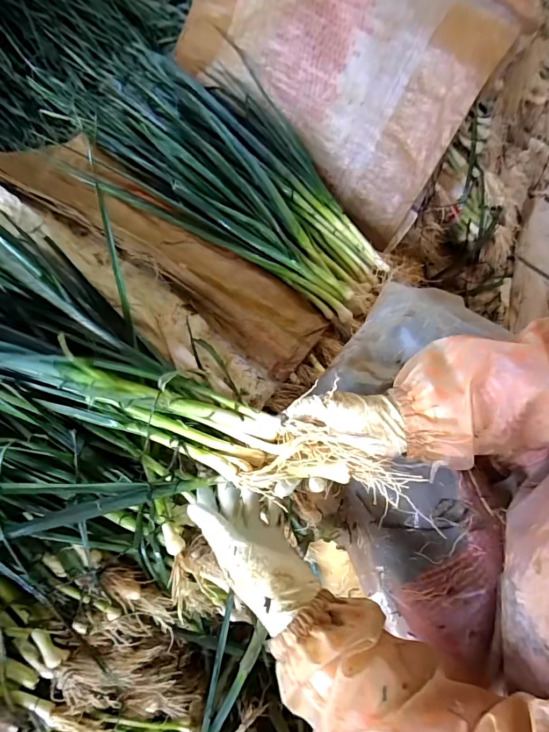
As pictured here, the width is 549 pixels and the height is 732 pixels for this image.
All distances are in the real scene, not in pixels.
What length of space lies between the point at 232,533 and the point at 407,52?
2.611 ft

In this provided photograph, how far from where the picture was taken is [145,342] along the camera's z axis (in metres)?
0.534

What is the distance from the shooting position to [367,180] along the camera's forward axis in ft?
2.646

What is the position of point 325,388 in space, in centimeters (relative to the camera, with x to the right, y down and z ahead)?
(5.4, 3.0, 44.6)

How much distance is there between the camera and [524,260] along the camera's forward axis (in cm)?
97.8

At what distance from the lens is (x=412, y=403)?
0.355 metres

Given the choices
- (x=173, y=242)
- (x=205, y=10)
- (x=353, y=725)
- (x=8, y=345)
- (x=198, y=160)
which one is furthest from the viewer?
(x=205, y=10)

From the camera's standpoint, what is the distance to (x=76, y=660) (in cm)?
39.1

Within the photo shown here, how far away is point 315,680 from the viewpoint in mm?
271

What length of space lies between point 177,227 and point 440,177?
534 millimetres

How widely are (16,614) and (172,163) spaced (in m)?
0.655

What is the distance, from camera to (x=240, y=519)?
1.304 ft

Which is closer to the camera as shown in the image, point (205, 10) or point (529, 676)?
point (529, 676)

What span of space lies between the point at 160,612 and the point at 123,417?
0.217m

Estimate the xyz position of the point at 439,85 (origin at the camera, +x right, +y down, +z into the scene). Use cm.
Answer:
(26.6, -44.5, 72.1)

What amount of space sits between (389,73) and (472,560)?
76.6cm

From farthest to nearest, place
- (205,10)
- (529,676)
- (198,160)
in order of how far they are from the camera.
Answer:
(205,10) > (198,160) > (529,676)

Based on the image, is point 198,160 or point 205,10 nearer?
point 198,160

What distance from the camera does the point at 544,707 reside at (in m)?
0.218

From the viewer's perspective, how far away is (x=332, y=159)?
0.824 metres

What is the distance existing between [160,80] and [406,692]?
36.71 inches

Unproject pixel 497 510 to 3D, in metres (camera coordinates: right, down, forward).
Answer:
(0.216, 0.144, 0.384)

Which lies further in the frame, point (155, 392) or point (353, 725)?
point (155, 392)
